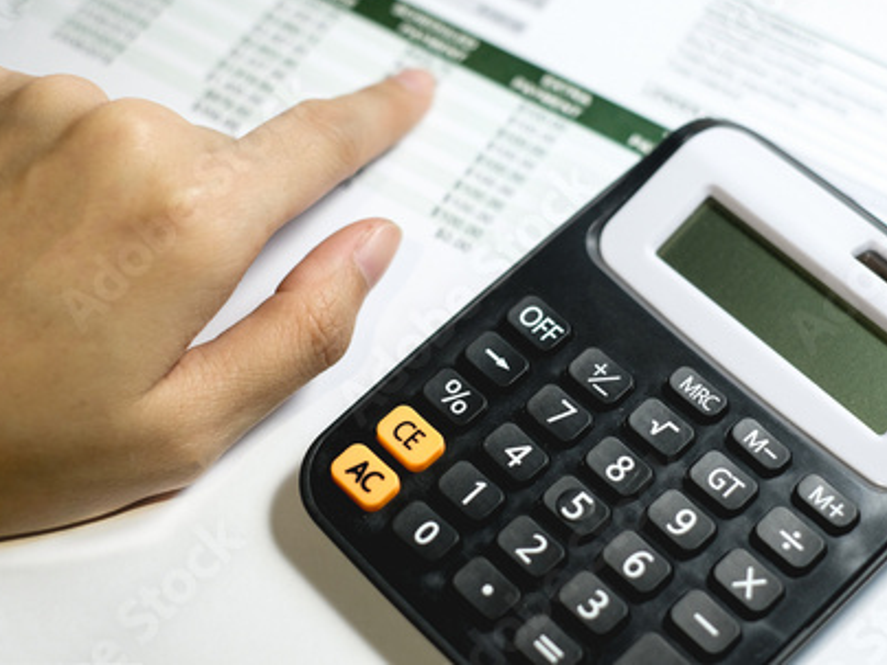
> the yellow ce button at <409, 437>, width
0.013 m
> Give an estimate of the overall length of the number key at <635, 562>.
0.012 m
